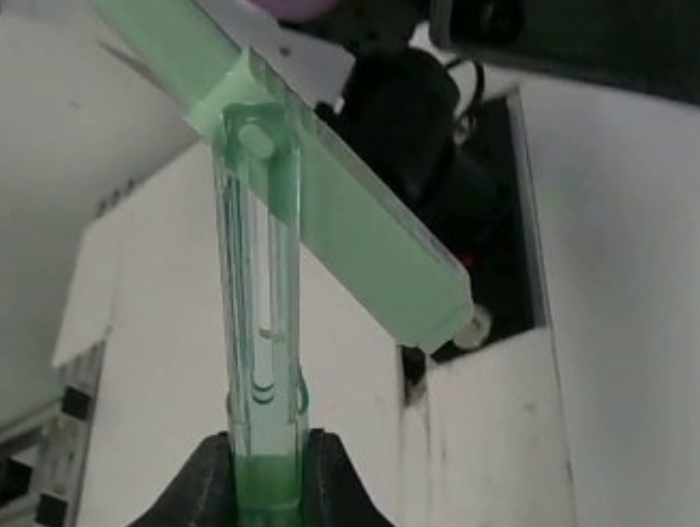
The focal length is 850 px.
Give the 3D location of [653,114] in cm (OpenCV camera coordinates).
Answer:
(18.2, -8.8, 52.6)

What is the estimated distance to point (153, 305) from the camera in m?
0.860

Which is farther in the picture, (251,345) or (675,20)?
(675,20)

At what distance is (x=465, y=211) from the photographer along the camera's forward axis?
1.739ft

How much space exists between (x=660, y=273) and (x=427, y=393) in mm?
158

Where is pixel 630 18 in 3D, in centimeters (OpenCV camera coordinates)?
(5.2, -4.5, 16.4)

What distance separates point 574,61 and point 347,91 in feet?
0.987

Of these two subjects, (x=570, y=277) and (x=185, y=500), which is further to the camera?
(x=570, y=277)

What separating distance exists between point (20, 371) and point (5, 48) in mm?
614

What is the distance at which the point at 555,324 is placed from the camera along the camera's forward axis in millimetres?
495

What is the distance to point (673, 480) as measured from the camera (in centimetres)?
39.9

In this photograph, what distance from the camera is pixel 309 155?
12.1cm

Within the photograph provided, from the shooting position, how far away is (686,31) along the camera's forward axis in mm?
155

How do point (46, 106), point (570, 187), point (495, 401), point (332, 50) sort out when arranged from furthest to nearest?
1. point (46, 106)
2. point (570, 187)
3. point (495, 401)
4. point (332, 50)

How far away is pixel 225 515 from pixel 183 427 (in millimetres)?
625

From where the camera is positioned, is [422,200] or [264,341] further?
[422,200]

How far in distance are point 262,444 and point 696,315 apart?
1.203 ft

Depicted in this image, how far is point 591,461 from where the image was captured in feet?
1.419

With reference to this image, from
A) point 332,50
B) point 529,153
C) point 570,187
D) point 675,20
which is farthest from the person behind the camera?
point 529,153

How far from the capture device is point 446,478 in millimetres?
488

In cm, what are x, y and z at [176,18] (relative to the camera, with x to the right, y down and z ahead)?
(-2.3, -3.2, 11.3)

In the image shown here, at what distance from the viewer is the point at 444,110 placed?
18.92 inches

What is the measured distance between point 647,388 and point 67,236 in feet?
2.778
